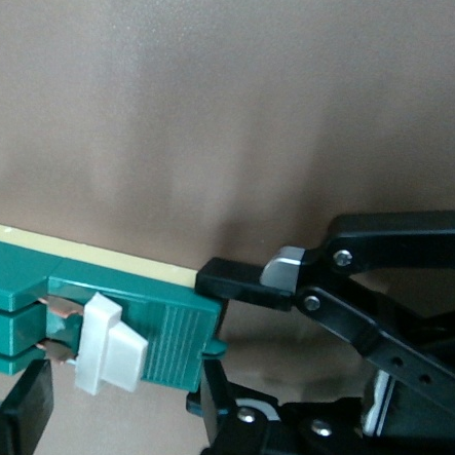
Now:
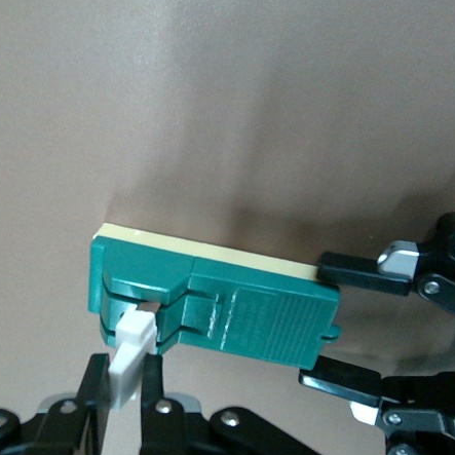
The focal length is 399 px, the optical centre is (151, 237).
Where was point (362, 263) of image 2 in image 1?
[247, 271]
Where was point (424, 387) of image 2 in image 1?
[323, 417]
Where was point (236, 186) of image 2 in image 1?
[113, 179]
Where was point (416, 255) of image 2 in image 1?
[297, 264]
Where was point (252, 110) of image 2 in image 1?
[123, 91]
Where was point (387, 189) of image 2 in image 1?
[276, 186]
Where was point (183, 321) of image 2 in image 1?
[47, 333]
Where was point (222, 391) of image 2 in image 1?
[118, 416]
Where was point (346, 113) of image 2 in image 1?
[224, 96]
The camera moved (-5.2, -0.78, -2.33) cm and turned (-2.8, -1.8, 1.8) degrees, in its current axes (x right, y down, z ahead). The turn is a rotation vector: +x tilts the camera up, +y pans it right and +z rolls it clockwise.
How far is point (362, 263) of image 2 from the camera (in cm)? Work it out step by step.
Match in image 1: (247, 271)
Lens distortion: small
Corrected for the turn = (247, 271) rotated by (2.8, 1.8, -1.8) degrees = (261, 248)
Disparity in x = 261 − 362 = -101 px
Pixels from centre = 261 − 151 = 110 px
Depth = (focal length × move right − pixels from centre × move ahead) ÷ disparity = (399 × (-5.2) − 110 × (-2.33)) ÷ (-101) = (-2074.8 − (-256.3)) ÷ (-101) = -1818.5 ÷ (-101) = 18.0 cm
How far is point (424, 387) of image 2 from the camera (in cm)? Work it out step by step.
Match in image 1: (323, 417)
Lens distortion: small
Corrected for the turn = (323, 417) rotated by (2.8, 1.8, -1.8) degrees = (340, 391)
Disparity in x = 340 − 424 = -84 px
Pixels from centre = 340 − 151 = 189 px
Depth = (focal length × move right − pixels from centre × move ahead) ÷ disparity = (399 × (-5.2) − 189 × (-2.33)) ÷ (-84) = (-2074.8 − (-440.37)) ÷ (-84) = -1634.43 ÷ (-84) = 19.5 cm
